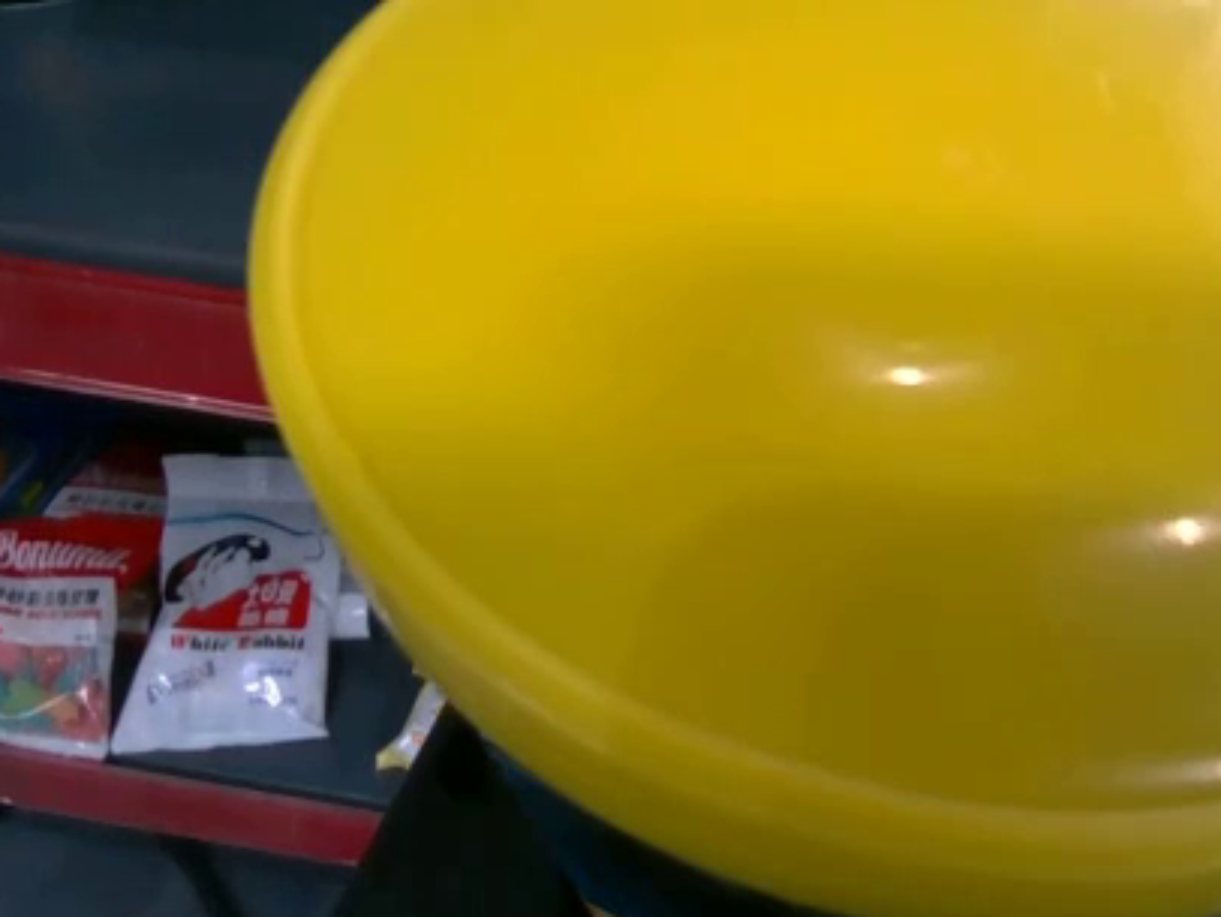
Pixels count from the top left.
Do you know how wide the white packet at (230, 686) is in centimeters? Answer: 11.3cm or so.
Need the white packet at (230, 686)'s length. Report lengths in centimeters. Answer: 20.7cm end to end.
